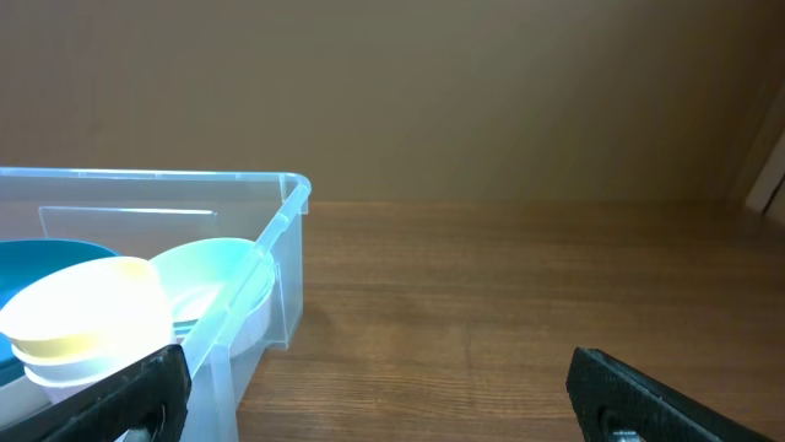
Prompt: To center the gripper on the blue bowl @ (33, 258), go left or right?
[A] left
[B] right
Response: A

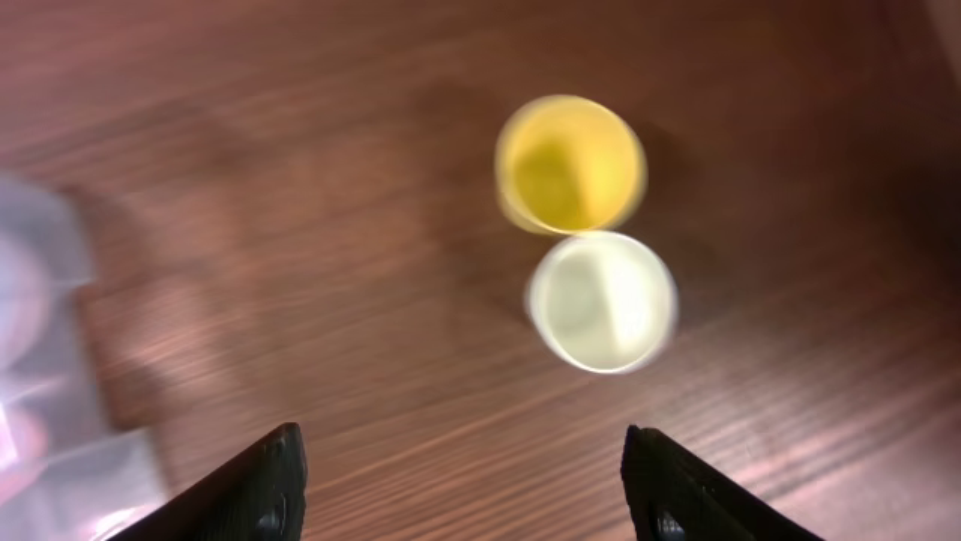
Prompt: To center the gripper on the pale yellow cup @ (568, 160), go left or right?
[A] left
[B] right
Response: B

